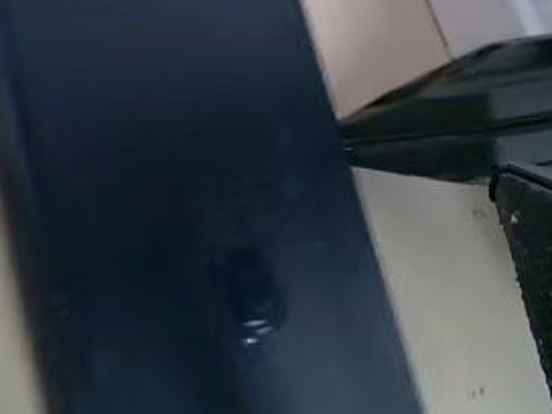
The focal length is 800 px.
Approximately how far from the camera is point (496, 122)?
15.7 cm

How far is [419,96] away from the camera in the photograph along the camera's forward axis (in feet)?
0.510

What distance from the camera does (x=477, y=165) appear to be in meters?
0.160

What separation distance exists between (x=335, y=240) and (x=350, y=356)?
2.1 centimetres

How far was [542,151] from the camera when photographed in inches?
6.38

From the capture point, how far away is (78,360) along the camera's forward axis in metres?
0.103

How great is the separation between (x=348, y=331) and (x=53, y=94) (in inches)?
2.88

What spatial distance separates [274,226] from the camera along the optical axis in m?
0.144

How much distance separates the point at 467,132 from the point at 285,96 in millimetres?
35

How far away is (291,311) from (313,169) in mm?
30

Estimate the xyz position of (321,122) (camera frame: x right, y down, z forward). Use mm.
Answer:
(9, -17, 164)

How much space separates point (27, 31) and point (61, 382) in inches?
1.91

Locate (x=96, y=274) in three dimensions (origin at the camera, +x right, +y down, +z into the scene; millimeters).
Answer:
(-24, 9, 108)

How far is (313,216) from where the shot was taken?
154mm

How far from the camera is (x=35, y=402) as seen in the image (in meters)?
0.108

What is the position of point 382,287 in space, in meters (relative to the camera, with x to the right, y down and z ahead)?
(0.021, 0.016, 0.166)

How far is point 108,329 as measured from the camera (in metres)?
0.108
